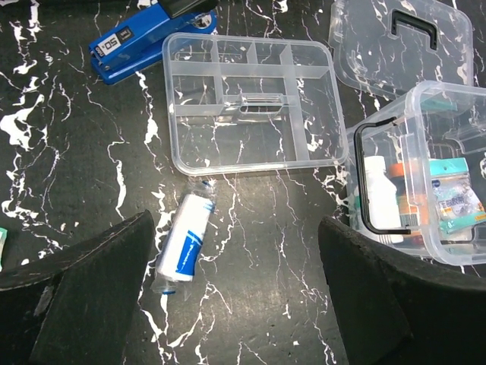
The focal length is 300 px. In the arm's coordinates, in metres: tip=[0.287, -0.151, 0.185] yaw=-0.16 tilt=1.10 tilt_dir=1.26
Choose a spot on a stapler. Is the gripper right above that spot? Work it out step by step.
Stapler: at (130, 47)
Spot straight below the gripper: (194, 233)
Offset right in the picture ≈ -0.069 m
Offset up in the picture ≈ 0.178 m
Picture right, in the arm's axes = (cos(yaw), sin(yaw)) = (cos(-0.16), sin(-0.16)) = (0.987, -0.159)
Picture up, in the arm's axes = (-sin(yaw), cos(yaw)) = (0.159, 0.987)
Move = offset right * picture right + offset up * picture up = -0.069 * (0.987, -0.159) + 0.178 * (0.159, 0.987) = (-0.040, 0.187) m
New position = tip + move = (0.287, -0.151) + (-0.040, 0.187) = (0.247, 0.036) m
Distance to move = sqrt((-0.040)^2 + 0.187^2) = 0.191 m
Lined up (within 0.02 m)? 0.191 >= 0.02, so no
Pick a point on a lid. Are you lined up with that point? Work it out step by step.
Lid: at (254, 103)
Spot straight below the gripper: (194, 233)
Offset right in the picture ≈ 0.060 m
Offset up in the picture ≈ 0.141 m
Picture right, in the arm's axes = (cos(yaw), sin(yaw)) = (cos(-0.16), sin(-0.16)) = (0.987, -0.159)
Picture up, in the arm's axes = (-sin(yaw), cos(yaw)) = (0.159, 0.987)
Move = offset right * picture right + offset up * picture up = 0.060 * (0.987, -0.159) + 0.141 * (0.159, 0.987) = (0.082, 0.130) m
New position = tip + move = (0.287, -0.151) + (0.082, 0.130) = (0.369, -0.021) m
Distance to move = sqrt(0.082^2 + 0.130^2) = 0.154 m
Lined up (within 0.02 m)? 0.154 >= 0.02, so no
